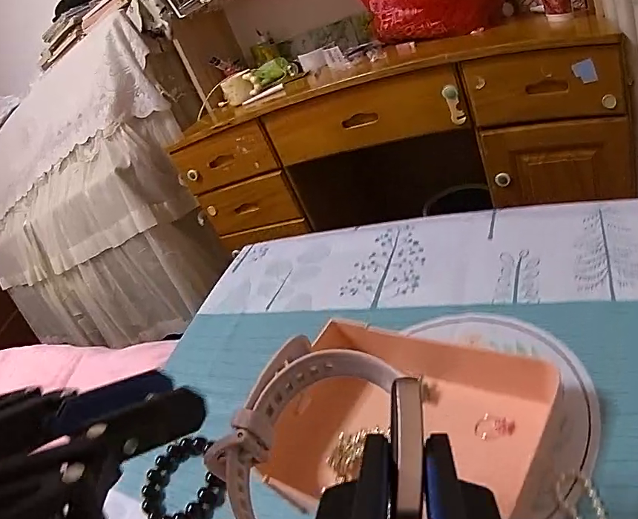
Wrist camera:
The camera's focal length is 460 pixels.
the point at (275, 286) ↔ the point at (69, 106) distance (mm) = 1360
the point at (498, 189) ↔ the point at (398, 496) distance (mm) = 984
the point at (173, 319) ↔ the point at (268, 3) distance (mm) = 1159
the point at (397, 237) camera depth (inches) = 19.0
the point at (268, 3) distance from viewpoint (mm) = 1401
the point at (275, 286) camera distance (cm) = 51.1
